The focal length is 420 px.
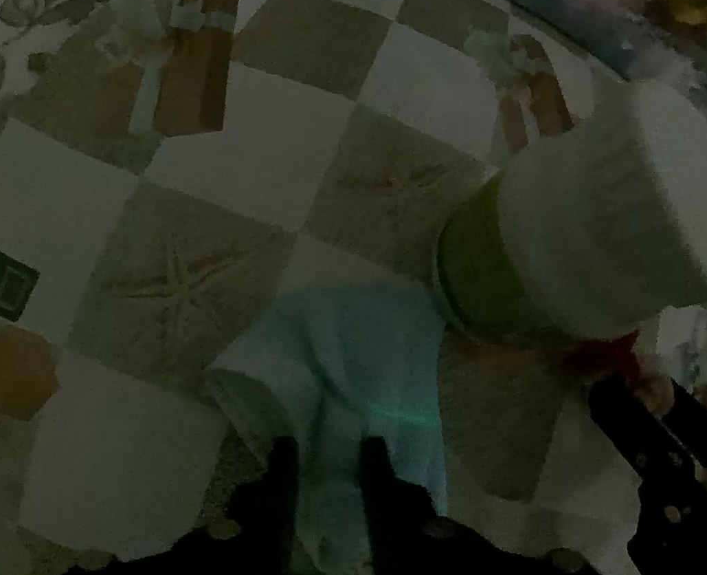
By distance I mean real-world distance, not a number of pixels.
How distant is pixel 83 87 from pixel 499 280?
163mm

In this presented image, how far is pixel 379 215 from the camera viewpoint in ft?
0.520

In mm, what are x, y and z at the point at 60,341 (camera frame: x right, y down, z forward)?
(-99, 15, 117)

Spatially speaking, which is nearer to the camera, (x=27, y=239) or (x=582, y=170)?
(x=582, y=170)

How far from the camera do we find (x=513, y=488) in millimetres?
146

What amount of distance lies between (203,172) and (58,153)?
58 millimetres

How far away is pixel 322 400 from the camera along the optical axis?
0.126 m

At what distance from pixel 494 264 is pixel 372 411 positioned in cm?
5.8

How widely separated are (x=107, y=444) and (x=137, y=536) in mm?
33

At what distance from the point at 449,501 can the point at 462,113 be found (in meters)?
0.166

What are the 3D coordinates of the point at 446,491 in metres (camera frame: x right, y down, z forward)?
(0.034, 0.072, 0.136)

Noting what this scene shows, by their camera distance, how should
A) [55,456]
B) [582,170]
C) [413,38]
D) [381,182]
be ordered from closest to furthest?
[582,170], [55,456], [381,182], [413,38]

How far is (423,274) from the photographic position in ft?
0.515

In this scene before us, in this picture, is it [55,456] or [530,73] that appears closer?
[55,456]

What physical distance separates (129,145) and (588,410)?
21.8 cm

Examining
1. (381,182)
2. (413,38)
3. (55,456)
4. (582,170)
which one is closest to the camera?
(582,170)

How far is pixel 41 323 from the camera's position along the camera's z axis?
115mm

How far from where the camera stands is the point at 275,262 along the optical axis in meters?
0.145

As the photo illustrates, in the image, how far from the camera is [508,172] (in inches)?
4.23

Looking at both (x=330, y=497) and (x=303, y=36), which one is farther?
(x=303, y=36)

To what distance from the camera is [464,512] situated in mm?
140

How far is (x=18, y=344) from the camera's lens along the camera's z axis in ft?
0.362

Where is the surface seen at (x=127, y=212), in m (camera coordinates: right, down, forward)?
(-0.079, -0.029, 0.134)
